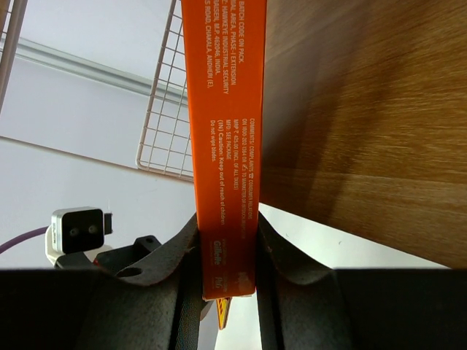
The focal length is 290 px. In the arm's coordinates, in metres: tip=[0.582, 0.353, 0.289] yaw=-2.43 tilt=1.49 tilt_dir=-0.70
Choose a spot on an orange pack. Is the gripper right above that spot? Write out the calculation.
Orange pack: at (224, 30)
Going straight down, the gripper lands at: (267, 223)
Offset right in the image ≈ 0.077 m (measured in the arm's xy plane; from this camera angle, the point appears left of the landing spot)
Offset up in the image ≈ 0.023 m
Image right, in the arm's axes = (cos(yaw), sin(yaw)) = (cos(-2.43), sin(-2.43)) = (-0.757, -0.653)
Image up, in the arm's axes = (-sin(yaw), cos(yaw)) = (0.653, -0.757)
Move = offset right · image right + offset up · image up = 0.077 · (-0.757, -0.653) + 0.023 · (0.653, -0.757) = (-0.043, -0.068) m
Goal = tip + move = (0.582, 0.353) + (-0.043, -0.068) = (0.539, 0.285) m
Length of the move = √((-0.043)² + (-0.068)²) = 0.080 m
Lined up (within 0.02 m)? 0.080 ≥ 0.02, so no
